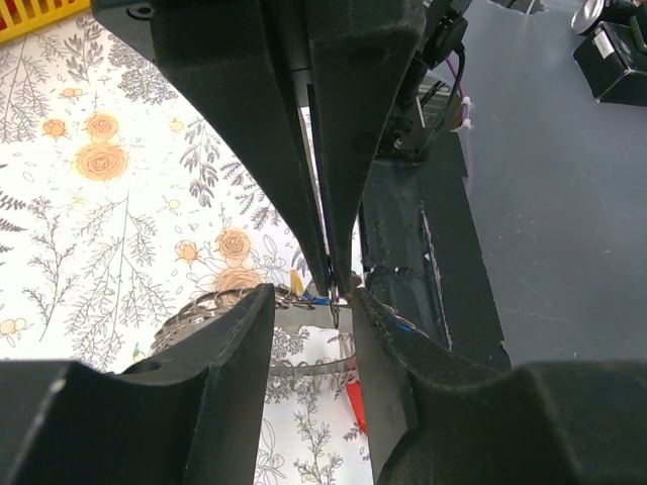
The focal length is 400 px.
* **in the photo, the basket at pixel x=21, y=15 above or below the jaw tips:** above
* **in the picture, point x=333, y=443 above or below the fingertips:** below
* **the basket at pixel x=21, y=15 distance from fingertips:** 42.8 centimeters
